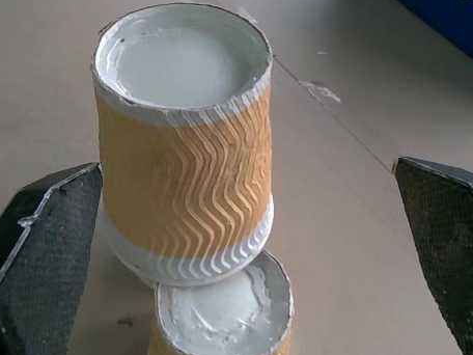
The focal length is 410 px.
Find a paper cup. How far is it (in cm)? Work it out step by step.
Position in the image: (182, 71)
Edge pixels: (181, 4), (185, 284)
Apparent span = sqrt((185 - 181)^2 + (284 - 4)^2) = 280 px
True span ≈ 9.9 cm
Distance from the camera = focal length * true span / apparent span = 410 * 9.9 / 280 = 14.5 cm
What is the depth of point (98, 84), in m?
0.13
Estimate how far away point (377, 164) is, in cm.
29.2
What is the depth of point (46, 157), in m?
0.29
